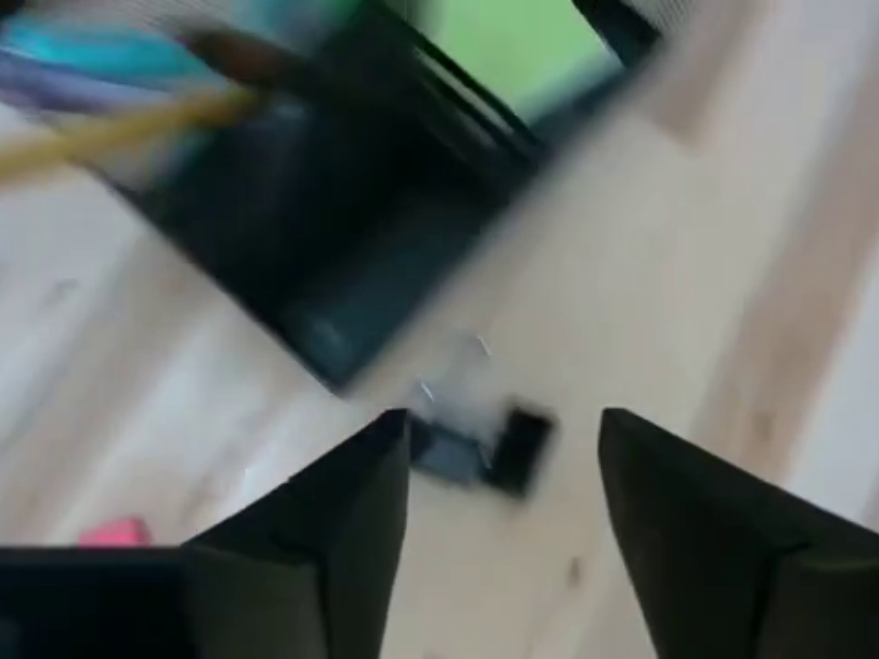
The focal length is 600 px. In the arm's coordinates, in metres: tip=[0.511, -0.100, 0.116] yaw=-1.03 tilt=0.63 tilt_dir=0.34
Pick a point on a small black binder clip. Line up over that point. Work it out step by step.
Small black binder clip: pixel (480, 449)
Where the gripper would land: (440, 468)
Gap right in the picture ≈ 0.014 m
Gap up in the picture ≈ 0.007 m
Picture right, in the arm's axes = (cos(yaw), sin(yaw)) = (cos(-1.03), sin(-1.03)) = (0.515, -0.857)
Picture up, in the arm's axes = (-sin(yaw), cos(yaw)) = (0.857, 0.515)
Move = gap right · picture right + gap up · picture up = 0.014 · (0.515, -0.857) + 0.007 · (0.857, 0.515) = (0.013, -0.008) m
New position = tip + move = (0.511, -0.100) + (0.013, -0.008) = (0.524, -0.108) m
Length of the move = √(0.013² + (-0.008)²) = 0.015 m
Lined up before the move (within 0.02 m)? 0.015 < 0.02, so yes
